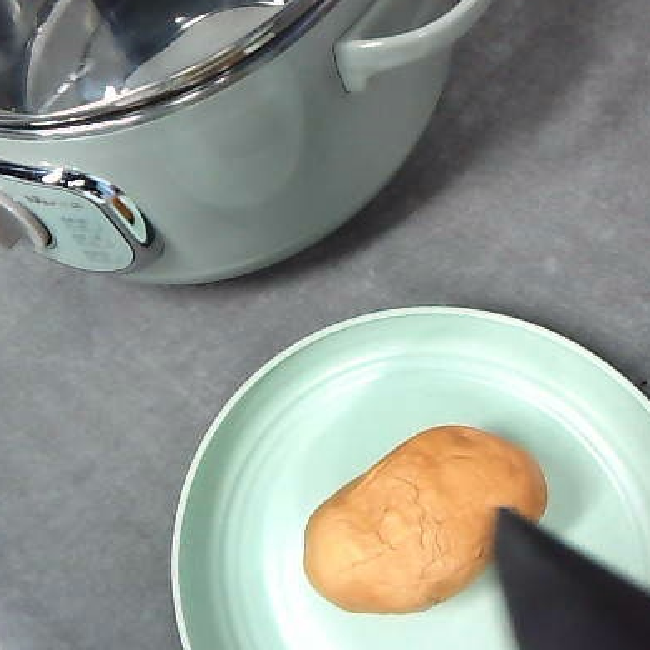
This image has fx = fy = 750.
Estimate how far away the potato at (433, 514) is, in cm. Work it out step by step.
Real size ≈ 8.7 cm
Edges: (322, 596), (521, 450)
Size in the image = √((521 − 322)² + (596 − 450)²) = 247 px
Depth = focal length × real size / size in the image = 750 × 8.7 / 247 = 26.4 cm
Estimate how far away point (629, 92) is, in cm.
35.5
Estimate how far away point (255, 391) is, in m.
0.327
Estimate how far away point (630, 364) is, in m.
0.311
